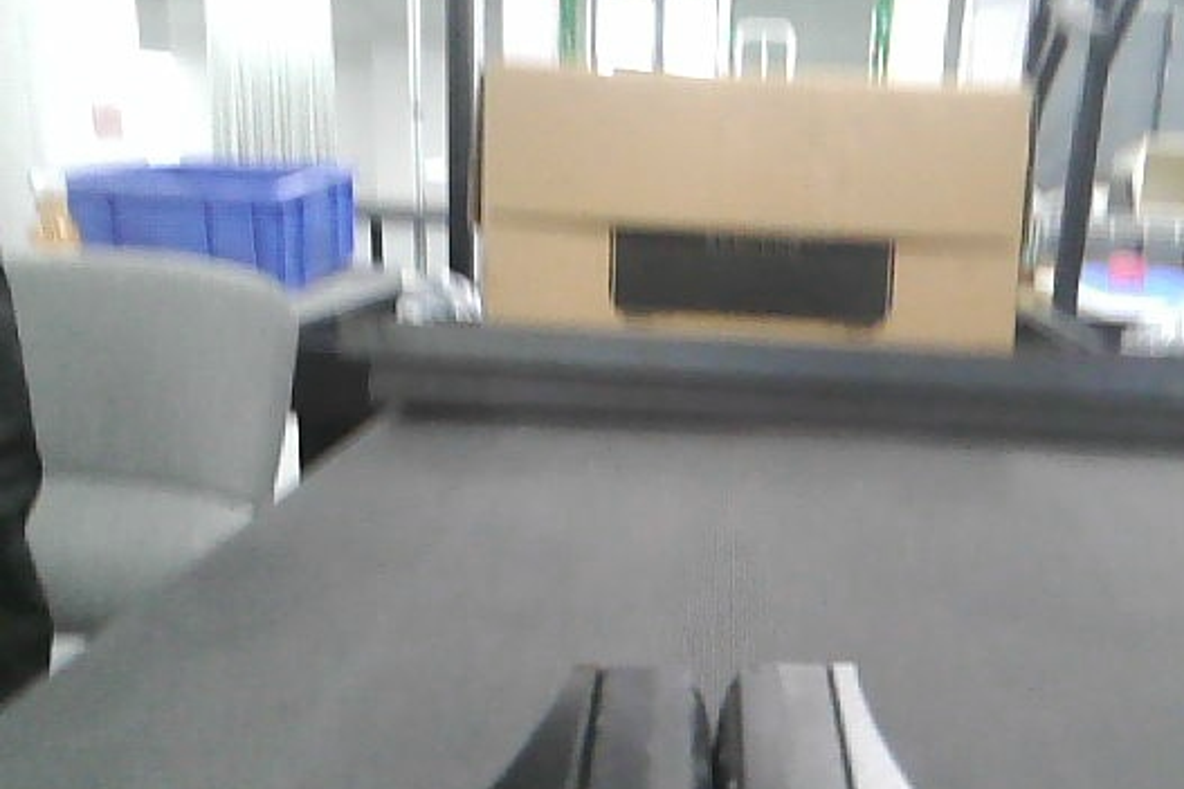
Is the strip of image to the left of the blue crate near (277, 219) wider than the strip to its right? no
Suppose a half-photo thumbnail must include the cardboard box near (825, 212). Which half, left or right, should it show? right
